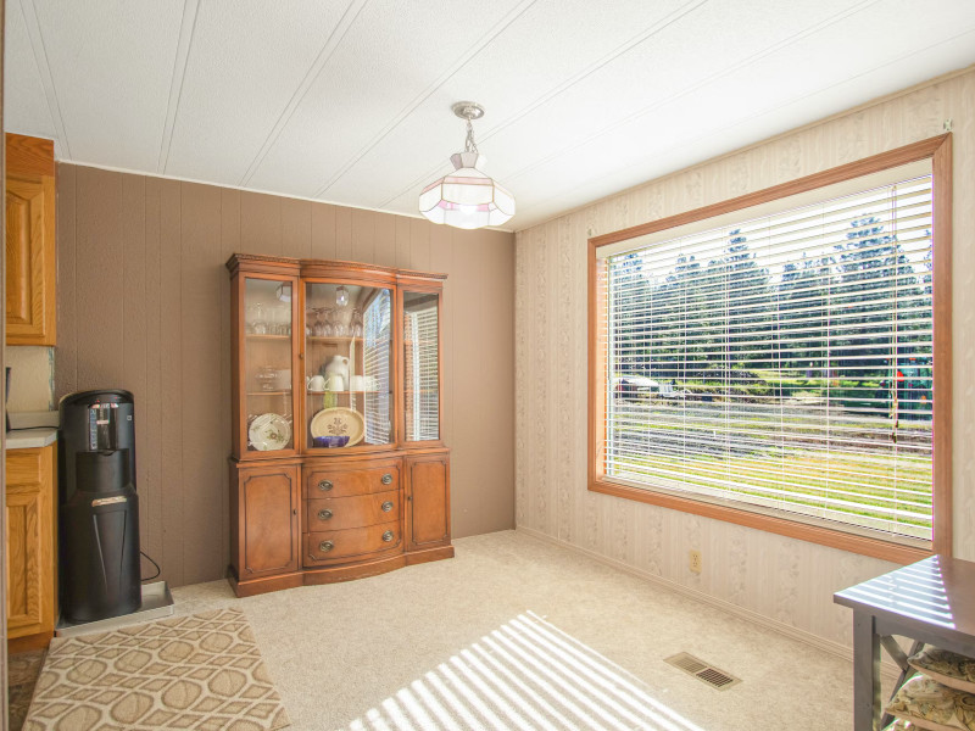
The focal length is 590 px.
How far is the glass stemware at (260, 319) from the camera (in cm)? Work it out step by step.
Edges: (258, 303), (260, 335)
Actual span ≈ 19.7 cm
Span in the image = √((260 − 258)² + (335 − 303)²) = 32 px
Distance from the camera = focal length × actual span ÷ span in the image = 590 × 19.7 ÷ 32 = 363.2 cm
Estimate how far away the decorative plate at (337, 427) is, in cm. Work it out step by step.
Edges: (309, 427), (365, 427)
Actual span ≈ 37.0 cm
Span in the image = 365 − 309 = 56 px
Distance from the camera = focal length × actual span ÷ span in the image = 590 × 37.0 ÷ 56 = 389.8 cm
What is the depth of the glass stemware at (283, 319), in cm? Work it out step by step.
Edges: (282, 303), (282, 335)
Actual span ≈ 20.1 cm
Span in the image = 335 − 303 = 32 px
Distance from the camera = focal length × actual span ÷ span in the image = 590 × 20.1 ÷ 32 = 370.6 cm
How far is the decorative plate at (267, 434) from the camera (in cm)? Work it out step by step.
Edges: (247, 432), (291, 432)
Actual span ≈ 27.3 cm
Span in the image = 291 − 247 = 44 px
Distance from the camera = focal length × actual span ÷ span in the image = 590 × 27.3 ÷ 44 = 366.1 cm
